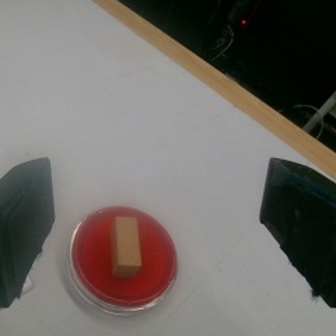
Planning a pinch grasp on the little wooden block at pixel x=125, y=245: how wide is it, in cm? ~1.9 centimetres.
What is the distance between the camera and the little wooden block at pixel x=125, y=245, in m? ~0.194 metres.
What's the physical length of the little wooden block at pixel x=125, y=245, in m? ~0.040 metres.
